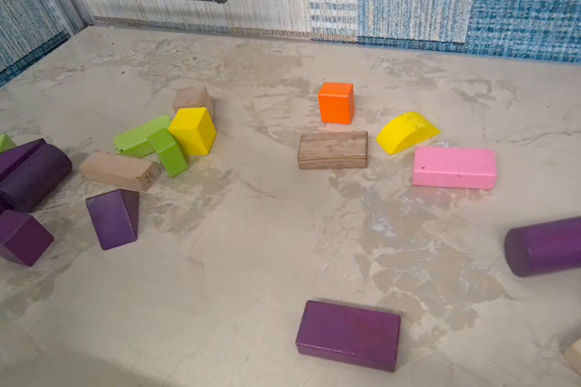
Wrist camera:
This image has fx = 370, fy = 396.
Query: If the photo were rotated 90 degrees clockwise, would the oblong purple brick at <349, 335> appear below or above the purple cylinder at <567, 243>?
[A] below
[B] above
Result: B
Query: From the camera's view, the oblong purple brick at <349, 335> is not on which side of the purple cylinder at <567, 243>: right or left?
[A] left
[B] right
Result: B
